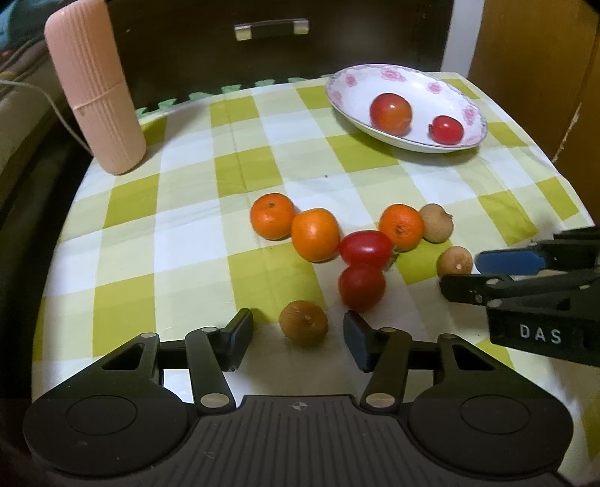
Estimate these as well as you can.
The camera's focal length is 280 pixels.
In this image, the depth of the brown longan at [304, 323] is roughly 14.7cm.
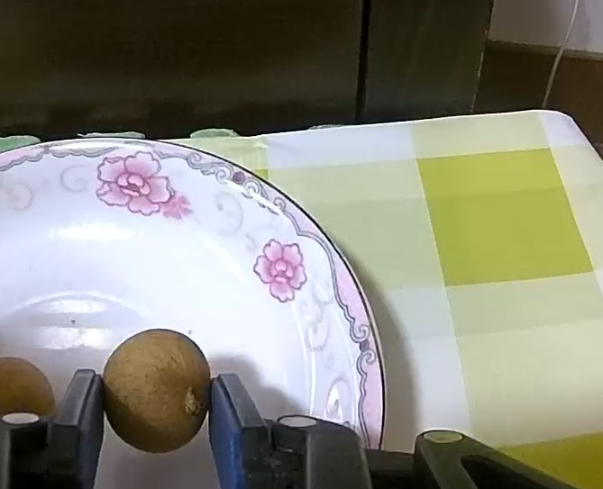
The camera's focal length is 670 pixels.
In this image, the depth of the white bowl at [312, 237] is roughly 19.3cm.
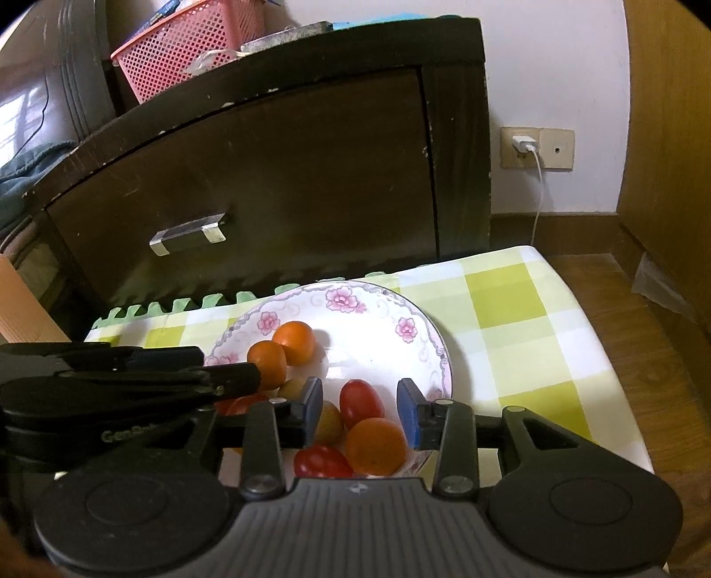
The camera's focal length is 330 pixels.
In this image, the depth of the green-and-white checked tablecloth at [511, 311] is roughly 23.9cm.
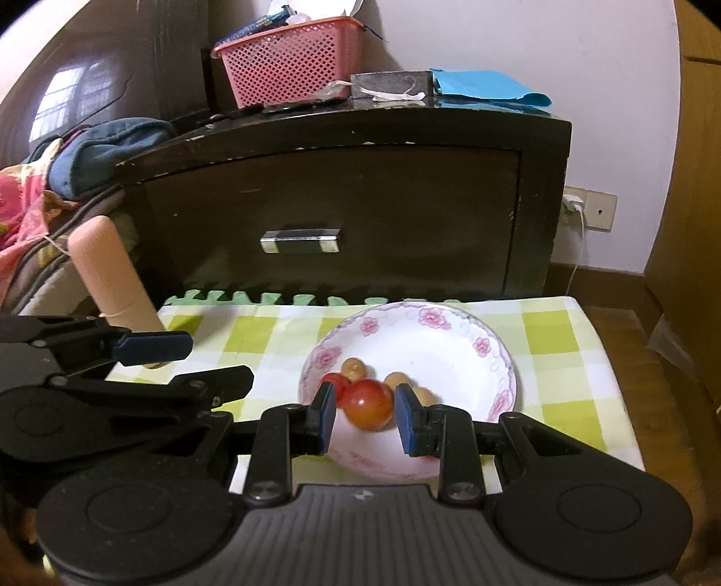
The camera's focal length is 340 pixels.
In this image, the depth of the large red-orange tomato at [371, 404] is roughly 25.1cm.
